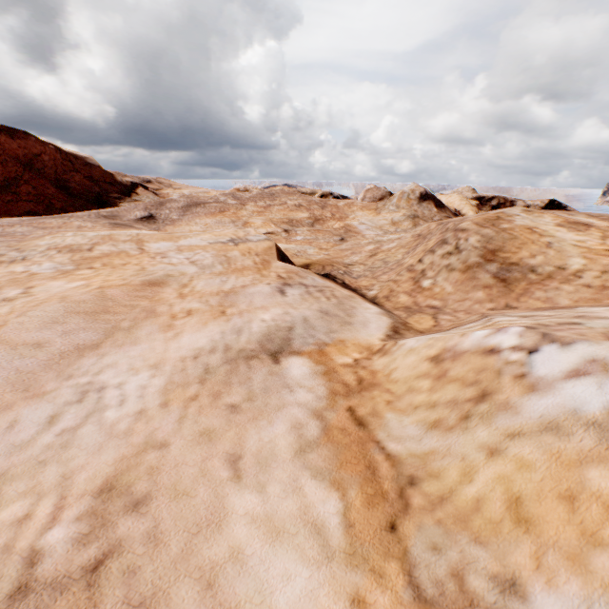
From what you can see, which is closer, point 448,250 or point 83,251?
point 448,250

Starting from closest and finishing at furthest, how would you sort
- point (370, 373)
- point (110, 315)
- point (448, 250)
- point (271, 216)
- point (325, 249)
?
point (370, 373) < point (110, 315) < point (448, 250) < point (325, 249) < point (271, 216)

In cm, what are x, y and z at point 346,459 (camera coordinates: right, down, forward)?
(33, 121, 238)

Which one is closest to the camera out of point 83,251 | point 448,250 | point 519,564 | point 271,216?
point 519,564

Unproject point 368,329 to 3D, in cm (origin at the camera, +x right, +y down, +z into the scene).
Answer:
(97, 38, 459)

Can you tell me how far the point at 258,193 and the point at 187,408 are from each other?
2339 cm

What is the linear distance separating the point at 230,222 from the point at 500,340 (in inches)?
640

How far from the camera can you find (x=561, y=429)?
2066 millimetres

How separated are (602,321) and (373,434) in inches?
99.9

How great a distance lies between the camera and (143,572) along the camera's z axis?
5.78ft

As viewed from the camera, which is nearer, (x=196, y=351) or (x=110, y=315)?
(x=196, y=351)

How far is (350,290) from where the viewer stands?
22.4 ft

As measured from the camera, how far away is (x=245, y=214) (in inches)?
730

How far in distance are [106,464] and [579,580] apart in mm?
3119

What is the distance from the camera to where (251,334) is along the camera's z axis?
412 centimetres

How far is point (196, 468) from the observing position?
7.69ft

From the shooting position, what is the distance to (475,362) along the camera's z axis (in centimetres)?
286

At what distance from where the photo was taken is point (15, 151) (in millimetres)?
21922

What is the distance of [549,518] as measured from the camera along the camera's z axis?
71.8 inches

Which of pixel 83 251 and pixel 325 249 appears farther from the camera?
pixel 325 249

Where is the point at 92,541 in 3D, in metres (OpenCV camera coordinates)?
(-1.29, 1.45, 1.86)

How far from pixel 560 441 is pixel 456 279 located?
425 centimetres

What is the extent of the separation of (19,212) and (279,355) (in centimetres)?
2760
